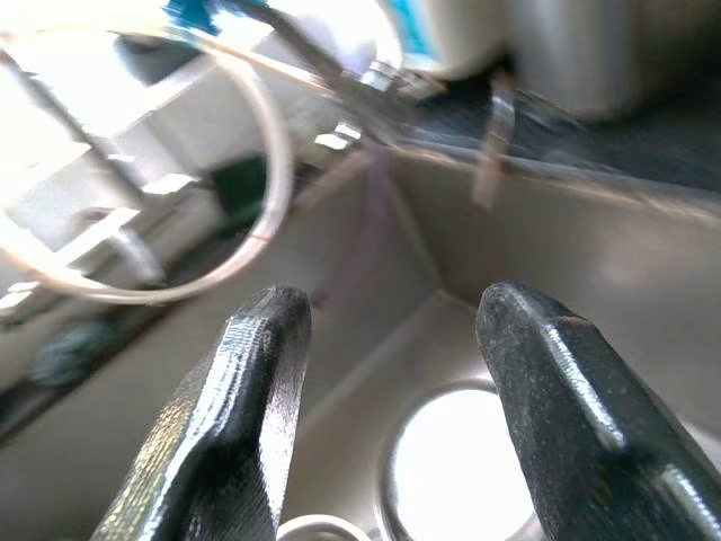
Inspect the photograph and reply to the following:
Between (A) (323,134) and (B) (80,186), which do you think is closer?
(B) (80,186)

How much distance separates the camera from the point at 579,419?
62 mm

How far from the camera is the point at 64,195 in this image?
0.376 meters

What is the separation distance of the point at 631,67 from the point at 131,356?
444 mm

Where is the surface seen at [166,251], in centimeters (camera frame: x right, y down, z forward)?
(-18.6, -1.7, 42.1)

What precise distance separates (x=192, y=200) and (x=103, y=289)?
11.4cm

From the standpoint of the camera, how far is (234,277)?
1.401 feet

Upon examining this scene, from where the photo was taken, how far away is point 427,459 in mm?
431

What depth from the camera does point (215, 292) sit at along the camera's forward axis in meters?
0.422

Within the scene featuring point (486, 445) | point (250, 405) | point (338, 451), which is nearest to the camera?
point (250, 405)

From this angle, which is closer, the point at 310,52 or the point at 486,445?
the point at 310,52

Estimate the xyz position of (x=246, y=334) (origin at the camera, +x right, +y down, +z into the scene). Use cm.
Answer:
(-1.9, 1.0, 7.1)

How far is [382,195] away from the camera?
48.2 cm

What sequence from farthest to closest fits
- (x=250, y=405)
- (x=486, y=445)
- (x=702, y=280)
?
1. (x=486, y=445)
2. (x=702, y=280)
3. (x=250, y=405)

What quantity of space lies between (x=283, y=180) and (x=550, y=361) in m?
0.377

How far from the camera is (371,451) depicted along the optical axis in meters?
0.469

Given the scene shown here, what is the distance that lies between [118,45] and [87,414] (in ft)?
1.043

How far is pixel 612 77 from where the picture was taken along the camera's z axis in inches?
11.36

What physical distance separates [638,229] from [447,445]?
0.264 m

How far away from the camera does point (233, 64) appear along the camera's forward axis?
0.384 m

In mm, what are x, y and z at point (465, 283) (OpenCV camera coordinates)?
(111, 15, 501)

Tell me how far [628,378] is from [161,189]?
1.294 feet

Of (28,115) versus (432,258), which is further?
(432,258)
